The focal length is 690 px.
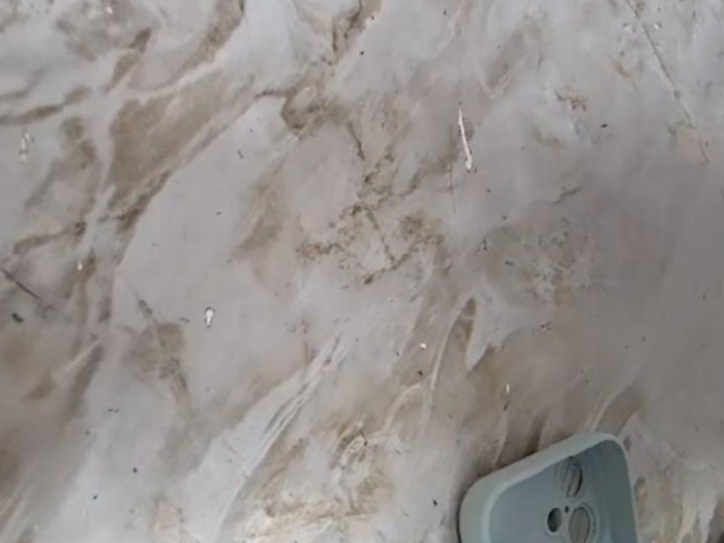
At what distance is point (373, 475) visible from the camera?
0.209 metres

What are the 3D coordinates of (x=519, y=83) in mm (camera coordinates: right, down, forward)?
(47, -55, 274)

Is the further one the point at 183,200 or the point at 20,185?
the point at 183,200

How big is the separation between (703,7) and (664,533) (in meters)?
0.200

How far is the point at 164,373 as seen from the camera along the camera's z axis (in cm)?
16.9

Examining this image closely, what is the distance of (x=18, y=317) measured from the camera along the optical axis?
0.478 feet

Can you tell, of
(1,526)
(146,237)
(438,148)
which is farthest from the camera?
(438,148)

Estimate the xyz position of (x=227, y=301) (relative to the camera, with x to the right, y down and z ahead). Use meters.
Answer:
(-0.036, 0.008, 0.184)

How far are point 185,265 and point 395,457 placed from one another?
86mm

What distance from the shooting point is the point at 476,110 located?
25.8 cm

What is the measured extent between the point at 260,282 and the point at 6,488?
0.084 m

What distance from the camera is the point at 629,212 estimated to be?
309 millimetres

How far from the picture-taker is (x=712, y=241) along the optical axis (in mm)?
346

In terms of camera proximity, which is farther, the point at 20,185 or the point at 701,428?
the point at 701,428

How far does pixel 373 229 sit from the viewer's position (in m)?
0.222

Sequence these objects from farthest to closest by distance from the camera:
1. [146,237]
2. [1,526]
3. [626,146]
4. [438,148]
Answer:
[626,146] > [438,148] > [146,237] > [1,526]

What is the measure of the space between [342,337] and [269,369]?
27mm

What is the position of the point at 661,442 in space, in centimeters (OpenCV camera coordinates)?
(11.2, 6.6, 30.8)

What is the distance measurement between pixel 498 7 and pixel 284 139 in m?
0.101

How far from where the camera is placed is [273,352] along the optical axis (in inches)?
7.54

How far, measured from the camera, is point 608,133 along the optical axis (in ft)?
1.000

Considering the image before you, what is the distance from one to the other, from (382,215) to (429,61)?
0.167ft

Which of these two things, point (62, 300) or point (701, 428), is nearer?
point (62, 300)
